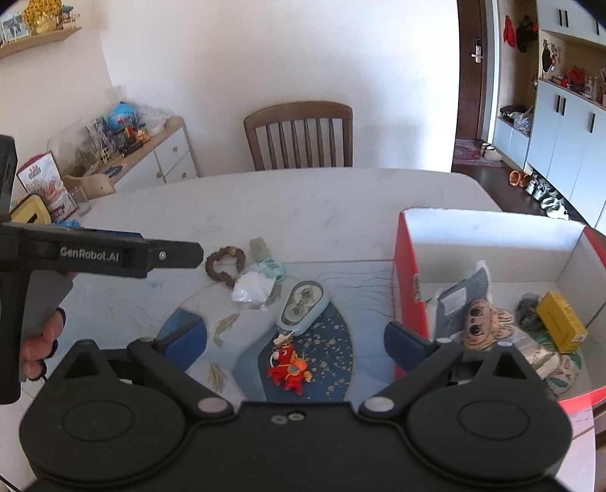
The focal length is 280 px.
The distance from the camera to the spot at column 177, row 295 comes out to 37.6 cm.
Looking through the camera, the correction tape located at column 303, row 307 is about 32.1 cm away.
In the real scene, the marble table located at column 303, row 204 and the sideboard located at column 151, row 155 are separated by 76.5 cm, point to point.
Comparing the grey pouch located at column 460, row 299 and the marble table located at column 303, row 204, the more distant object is the marble table.
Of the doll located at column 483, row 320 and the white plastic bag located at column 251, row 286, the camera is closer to the doll.
